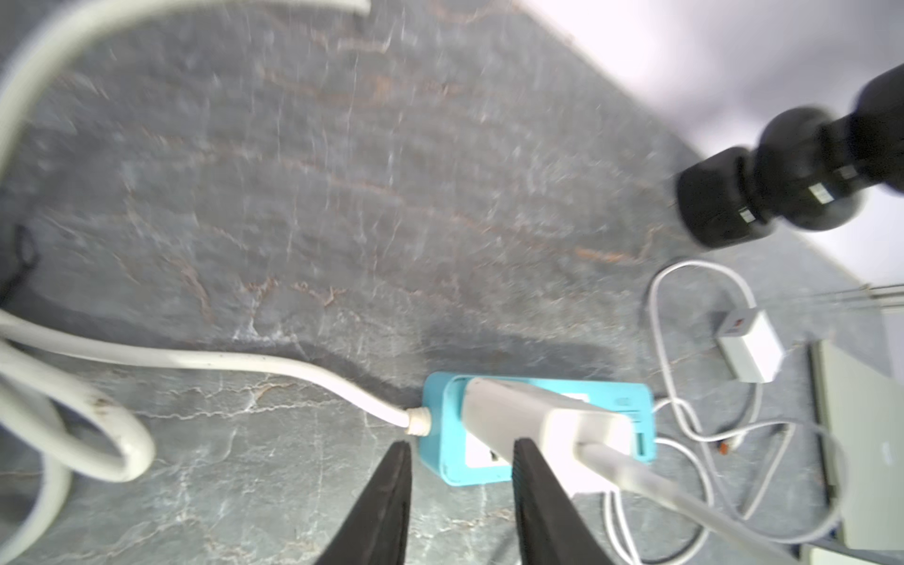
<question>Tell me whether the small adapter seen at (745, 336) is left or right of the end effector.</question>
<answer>right</answer>
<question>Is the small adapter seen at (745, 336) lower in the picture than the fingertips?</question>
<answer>no</answer>
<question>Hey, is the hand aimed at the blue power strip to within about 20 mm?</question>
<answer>no</answer>
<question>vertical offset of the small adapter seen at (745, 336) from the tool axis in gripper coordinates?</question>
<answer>94 mm down</answer>
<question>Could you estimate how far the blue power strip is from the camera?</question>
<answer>158 mm</answer>
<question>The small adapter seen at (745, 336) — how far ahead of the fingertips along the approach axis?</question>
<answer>183 mm</answer>
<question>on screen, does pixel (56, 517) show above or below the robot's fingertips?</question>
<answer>below</answer>
